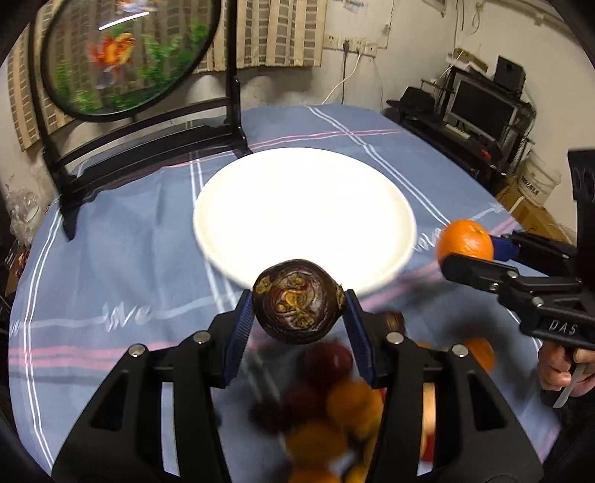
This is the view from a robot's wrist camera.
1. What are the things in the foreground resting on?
A table with a blue cloth
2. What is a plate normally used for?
It is normally used for holding or serving food.
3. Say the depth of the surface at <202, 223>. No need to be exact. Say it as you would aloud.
twenty-three centimetres
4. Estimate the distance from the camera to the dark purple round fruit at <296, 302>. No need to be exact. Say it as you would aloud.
ten centimetres
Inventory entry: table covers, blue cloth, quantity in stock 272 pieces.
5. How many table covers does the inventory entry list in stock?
The entry lists 272 pieces in stock.
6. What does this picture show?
A black gripper holds a dark round object near a white plate on a cloth-covered table, with various fruits below and another gripper holding an orange fruit at the right.
